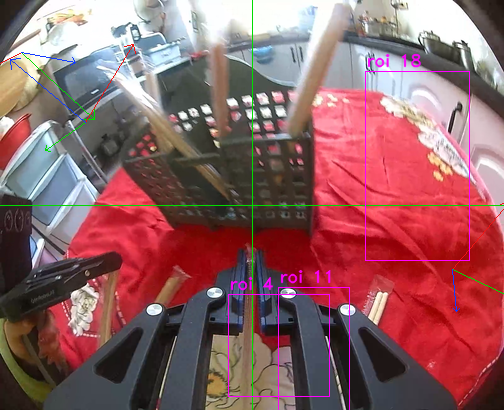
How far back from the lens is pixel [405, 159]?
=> 203mm
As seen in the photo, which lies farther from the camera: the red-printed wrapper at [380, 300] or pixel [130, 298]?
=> pixel [130, 298]
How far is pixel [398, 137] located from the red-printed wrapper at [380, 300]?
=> 262mm
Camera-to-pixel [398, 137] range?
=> 234mm
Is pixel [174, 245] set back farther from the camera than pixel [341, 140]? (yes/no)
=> no
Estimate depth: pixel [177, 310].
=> 71mm
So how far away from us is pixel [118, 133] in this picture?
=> 936mm
